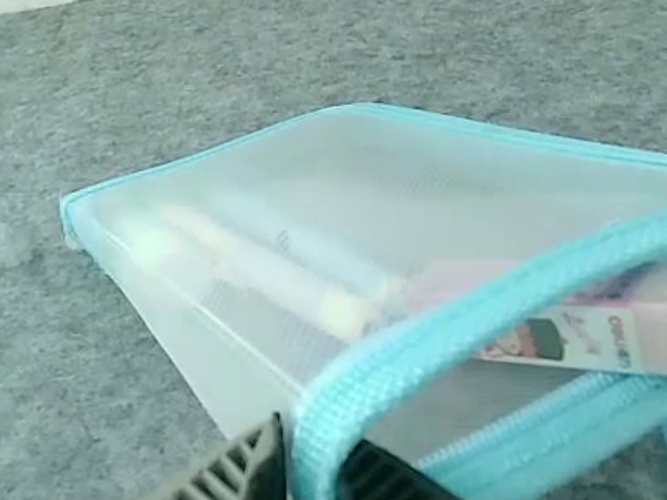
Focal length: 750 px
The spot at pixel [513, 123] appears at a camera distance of 30.8 centimeters.
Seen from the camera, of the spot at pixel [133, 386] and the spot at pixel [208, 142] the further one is the spot at pixel [208, 142].
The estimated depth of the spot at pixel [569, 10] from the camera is 35.8 centimeters.
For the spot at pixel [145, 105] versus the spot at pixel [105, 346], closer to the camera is the spot at pixel [105, 346].
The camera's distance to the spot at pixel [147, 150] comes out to 32.7 centimeters.
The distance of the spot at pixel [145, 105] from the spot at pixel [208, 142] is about 4.5 centimeters.
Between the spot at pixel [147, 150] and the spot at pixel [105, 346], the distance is 10.5 centimeters.
